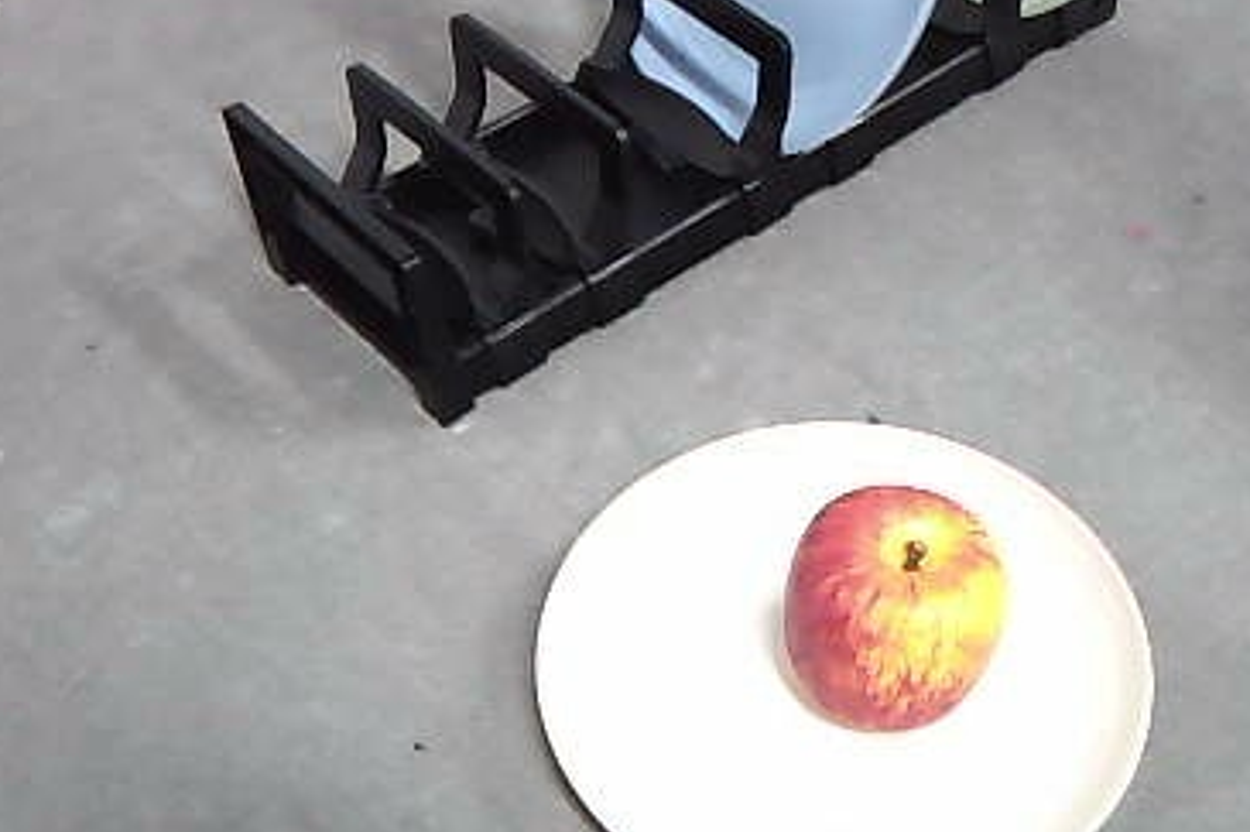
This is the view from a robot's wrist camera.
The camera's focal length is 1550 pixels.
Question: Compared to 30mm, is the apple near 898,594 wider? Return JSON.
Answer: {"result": true}

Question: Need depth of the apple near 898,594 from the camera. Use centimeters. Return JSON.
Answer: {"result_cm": 47.6}

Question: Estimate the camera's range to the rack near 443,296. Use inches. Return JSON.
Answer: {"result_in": 22.2}

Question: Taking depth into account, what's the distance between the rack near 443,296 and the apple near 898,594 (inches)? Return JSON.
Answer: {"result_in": 8.4}

